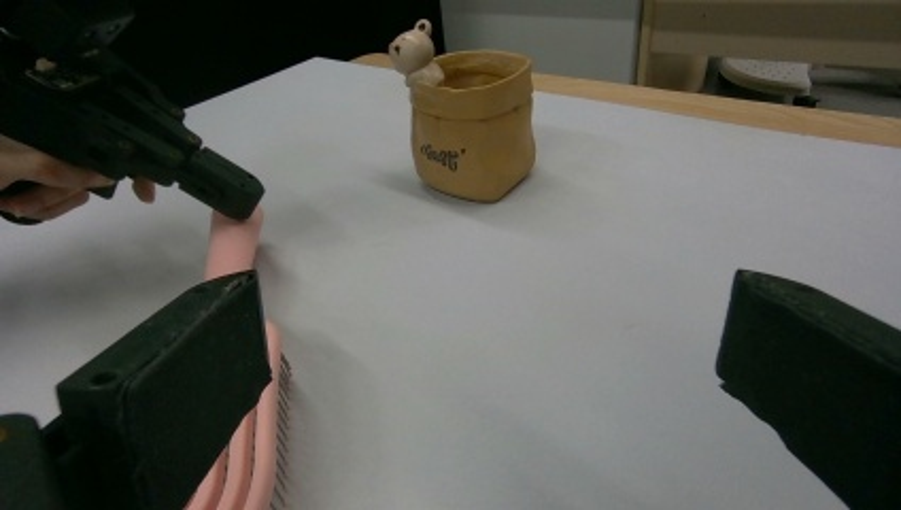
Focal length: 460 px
How wide do my fingers need to spread to hold the tan cup at column 470, row 137 in inches? Leave out the unit.
2.9
